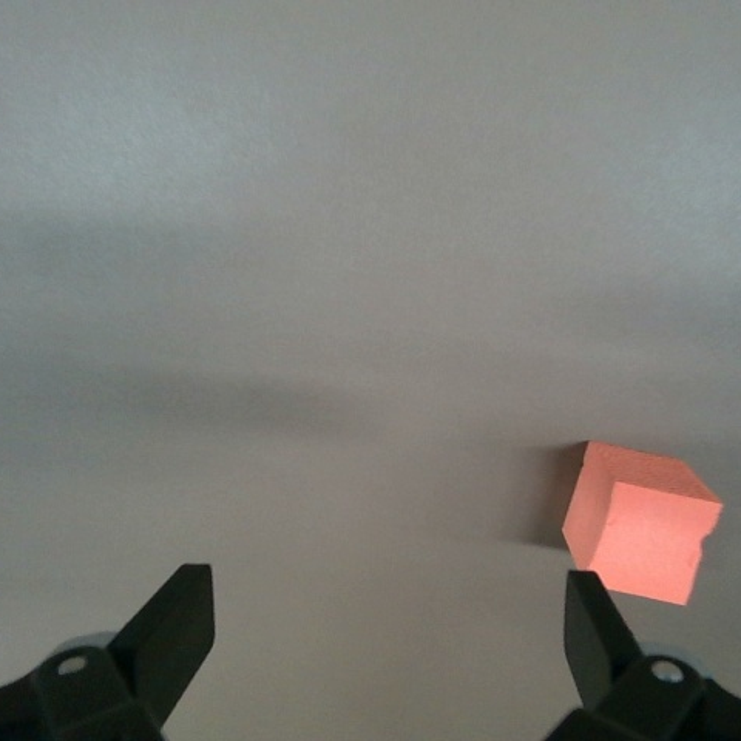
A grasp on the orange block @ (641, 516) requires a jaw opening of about 74 mm.
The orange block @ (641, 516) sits 309 mm from the camera.
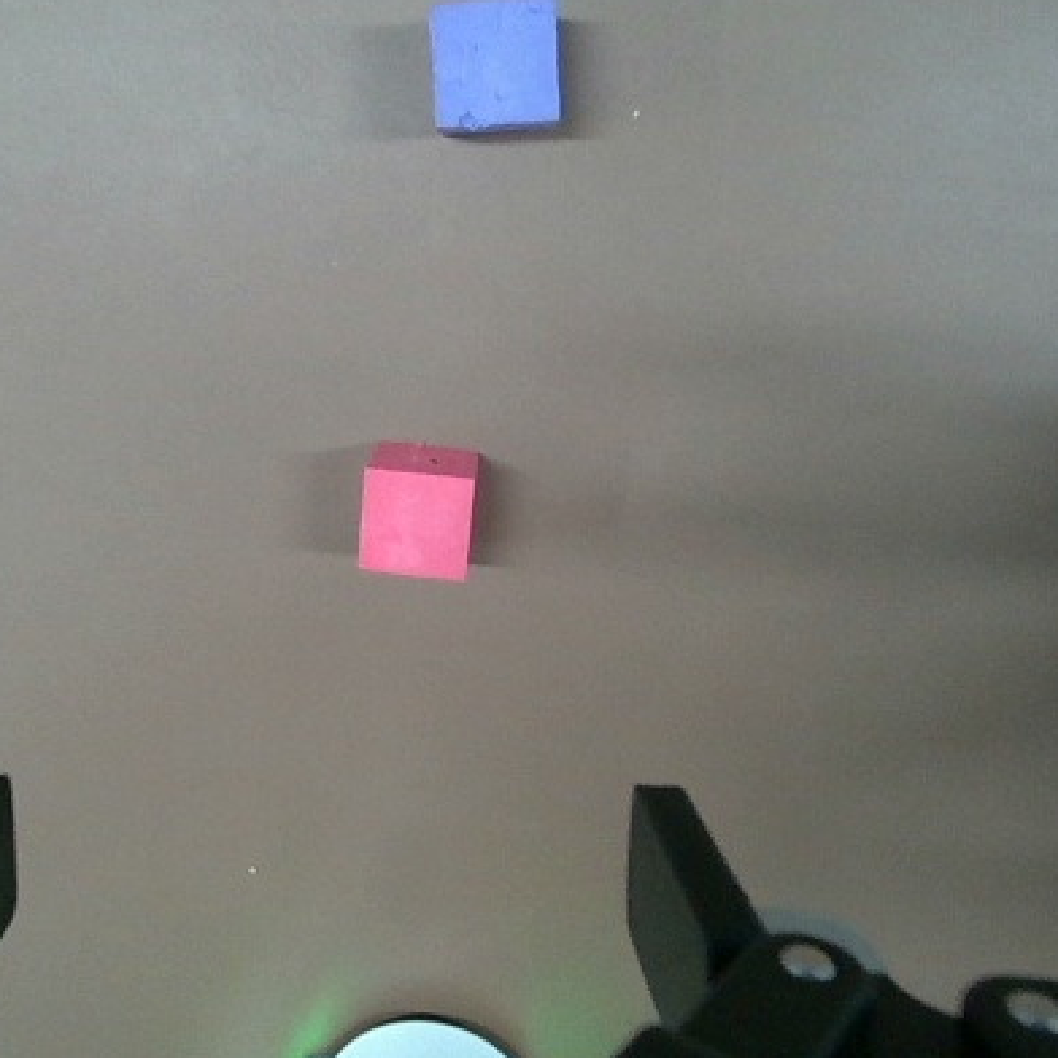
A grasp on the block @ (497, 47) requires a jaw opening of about 60 mm.
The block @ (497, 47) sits 503 mm from the camera.
